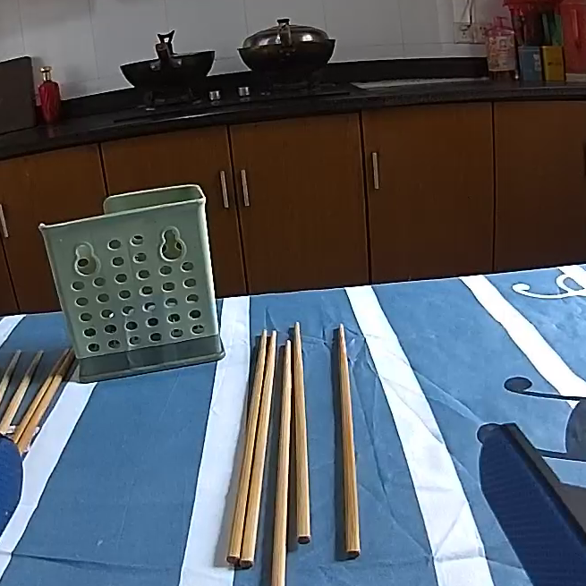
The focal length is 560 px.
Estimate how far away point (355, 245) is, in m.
1.652
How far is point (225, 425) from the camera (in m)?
0.387
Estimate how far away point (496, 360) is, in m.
0.422
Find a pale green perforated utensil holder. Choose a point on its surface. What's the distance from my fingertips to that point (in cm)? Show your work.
Where the fingertips would meet: pixel (257, 428), depth ≈ 12.9 cm
Pale green perforated utensil holder: pixel (131, 269), depth ≈ 43.6 cm
Forward = object depth − fingertip depth = 43.6 − 12.9 = 30.7 cm
Right of the fingertips ≈ -9.9 cm
Down from the fingertips ≈ -4.1 cm
Distance = √(forward² + right² + down²) = √(30.7² + (-9.9)² + (-4.1)²) = 32.5 cm
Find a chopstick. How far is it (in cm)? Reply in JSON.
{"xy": [344, 382], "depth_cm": 41.5}
